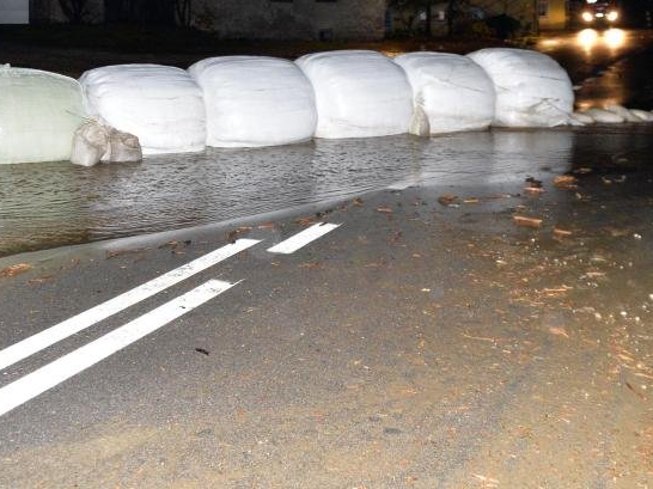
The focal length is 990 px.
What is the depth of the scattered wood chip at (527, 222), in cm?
831.2
